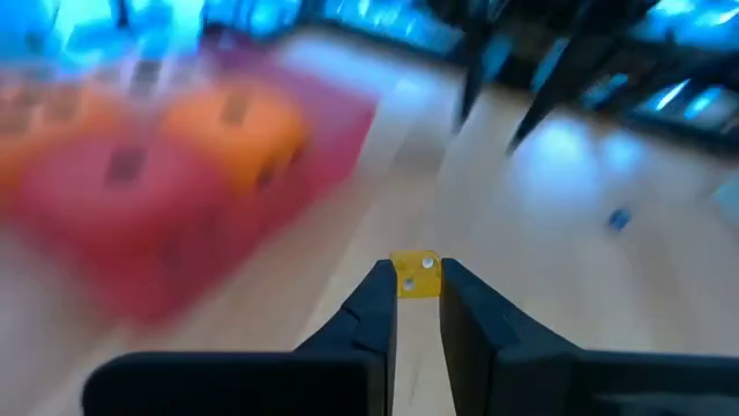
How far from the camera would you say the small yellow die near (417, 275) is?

9.8 cm.

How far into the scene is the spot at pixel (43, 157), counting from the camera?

18.2 cm.

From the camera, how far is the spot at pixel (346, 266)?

27.6 cm.

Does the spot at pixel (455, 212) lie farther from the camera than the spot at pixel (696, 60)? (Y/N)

Y.

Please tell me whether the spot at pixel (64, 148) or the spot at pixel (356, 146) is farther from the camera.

The spot at pixel (356, 146).

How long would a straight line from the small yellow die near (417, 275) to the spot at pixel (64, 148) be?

19.9 cm.

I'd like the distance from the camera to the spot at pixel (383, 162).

38.7 cm.

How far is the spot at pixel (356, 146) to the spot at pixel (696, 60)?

25.5 cm.

